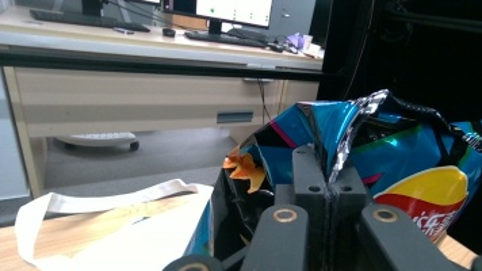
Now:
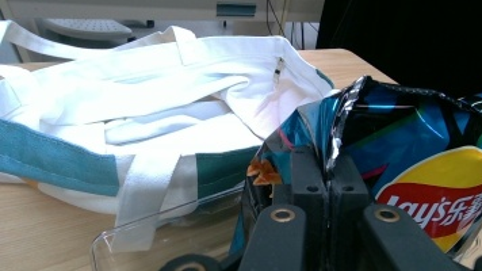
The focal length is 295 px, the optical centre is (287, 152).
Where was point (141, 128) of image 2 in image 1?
out of view
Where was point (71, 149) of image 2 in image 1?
out of view
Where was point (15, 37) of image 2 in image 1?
[52, 206]
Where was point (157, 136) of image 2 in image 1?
out of view
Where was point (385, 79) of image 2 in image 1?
hidden
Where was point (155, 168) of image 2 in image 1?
out of view
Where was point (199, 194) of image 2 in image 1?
out of view
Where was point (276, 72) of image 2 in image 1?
hidden
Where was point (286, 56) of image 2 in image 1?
hidden
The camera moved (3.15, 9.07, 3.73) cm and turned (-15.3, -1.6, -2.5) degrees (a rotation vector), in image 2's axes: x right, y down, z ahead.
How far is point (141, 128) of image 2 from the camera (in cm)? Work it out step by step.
In image 1: out of view, so can't triangulate
Depth by eye ~ 33.3 cm
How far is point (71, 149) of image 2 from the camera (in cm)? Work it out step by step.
In image 1: out of view, so can't triangulate
Depth by eye ~ 17.0 cm
